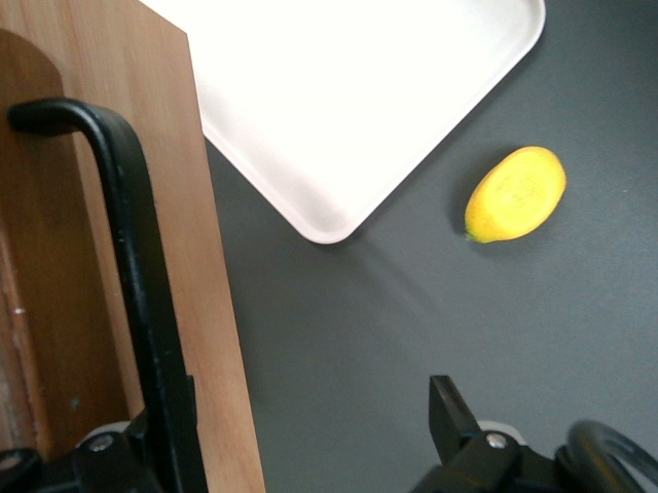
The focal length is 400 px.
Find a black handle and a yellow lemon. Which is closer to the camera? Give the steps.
Black handle: at (110, 136), depth ≈ 10.7 cm
Yellow lemon: at (517, 195), depth ≈ 29.2 cm
Comparison: 10.7 < 29.2
Answer: black handle
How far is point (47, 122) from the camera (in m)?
0.113
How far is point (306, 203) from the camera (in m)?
0.369
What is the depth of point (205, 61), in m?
0.372
